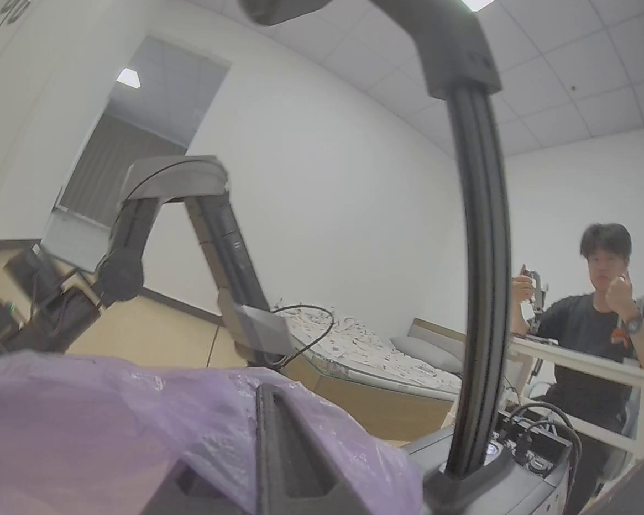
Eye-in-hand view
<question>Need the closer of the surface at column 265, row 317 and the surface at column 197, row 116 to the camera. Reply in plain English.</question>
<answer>Pretty sure it's the surface at column 265, row 317.</answer>
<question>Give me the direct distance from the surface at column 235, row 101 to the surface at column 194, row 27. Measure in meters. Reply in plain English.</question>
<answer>Best guess: 0.94 meters.</answer>
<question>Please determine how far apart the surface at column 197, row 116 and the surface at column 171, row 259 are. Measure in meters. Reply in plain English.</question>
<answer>About 3.56 meters.</answer>
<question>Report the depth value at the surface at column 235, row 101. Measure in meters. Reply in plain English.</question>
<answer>The surface at column 235, row 101 sits about 2.38 meters away.</answer>
